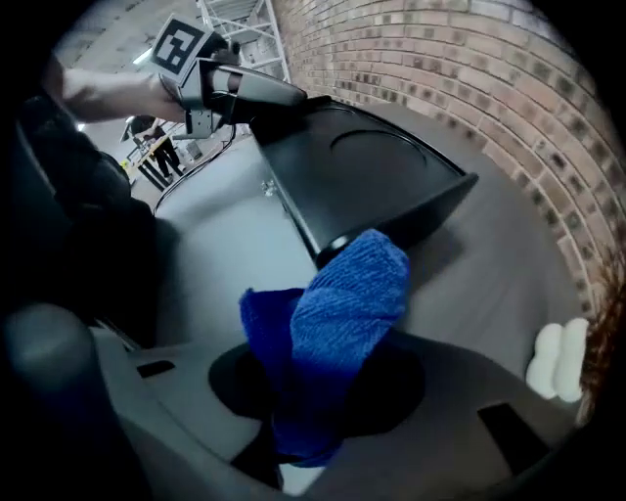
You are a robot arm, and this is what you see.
Please report the distance between the lens and pixel x=204, y=126.
Answer:
13.0 cm
Please report the distance between the lens and pixel x=441, y=228.
Answer:
16.2 cm
Please report the distance between the lens and pixel x=447, y=263.
Answer:
13.9 cm
